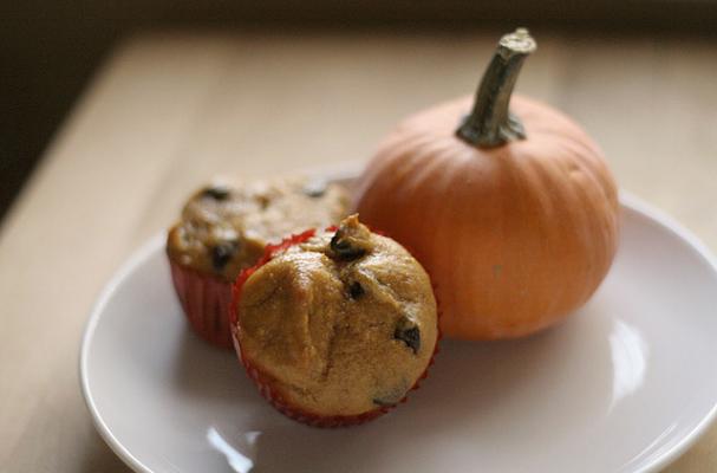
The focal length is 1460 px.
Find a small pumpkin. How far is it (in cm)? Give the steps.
Pixel: (497, 205)
Opposite edges: (448, 103), (552, 323)
Size in the image = sqrt((552 - 448)^2 + (323 - 103)^2) = 243 px
Real size ≈ 8.6 cm
Distance = focal length * real size / size in the image = 1460 * 8.6 / 243 = 51.7 cm
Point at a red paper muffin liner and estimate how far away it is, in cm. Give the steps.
Pixel: (269, 382)
Opposite edges: (241, 273), (357, 422)
Size in the image = sqrt((357 - 241)^2 + (422 - 273)^2) = 189 px
Real size ≈ 6.2 cm
Distance = focal length * real size / size in the image = 1460 * 6.2 / 189 = 47.9 cm
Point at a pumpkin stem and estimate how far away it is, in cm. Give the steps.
Pixel: (497, 95)
Opposite edges: (481, 147), (520, 28)
Size in the image = sqrt((520 - 481)^2 + (147 - 28)^2) = 125 px
Real size ≈ 4.5 cm
Distance = focal length * real size / size in the image = 1460 * 4.5 / 125 = 52.6 cm
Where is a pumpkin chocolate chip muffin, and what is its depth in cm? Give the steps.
Pixel: (336, 324)
Opposite edges: (241, 357), (432, 293)
Size in the image = sqrt((432 - 241)^2 + (357 - 293)^2) = 201 px
Real size ≈ 6.5 cm
Distance = focal length * real size / size in the image = 1460 * 6.5 / 201 = 47.2 cm
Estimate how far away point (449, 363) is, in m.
0.53
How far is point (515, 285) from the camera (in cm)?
51.4
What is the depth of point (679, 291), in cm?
54.8
